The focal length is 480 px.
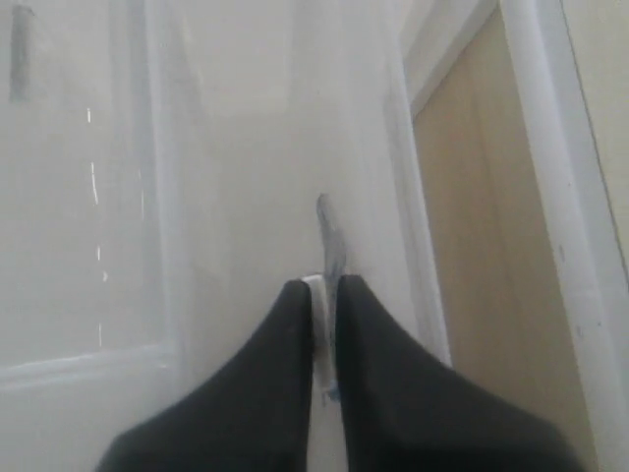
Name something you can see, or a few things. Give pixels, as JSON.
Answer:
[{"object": "keys", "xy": [331, 235]}]

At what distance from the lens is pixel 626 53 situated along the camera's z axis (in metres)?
0.156

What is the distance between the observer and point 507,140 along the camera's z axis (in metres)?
0.224

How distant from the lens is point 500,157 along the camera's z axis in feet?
0.758

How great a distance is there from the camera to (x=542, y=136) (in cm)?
20.0

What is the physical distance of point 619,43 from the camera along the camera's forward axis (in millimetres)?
158

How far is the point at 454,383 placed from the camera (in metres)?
0.073
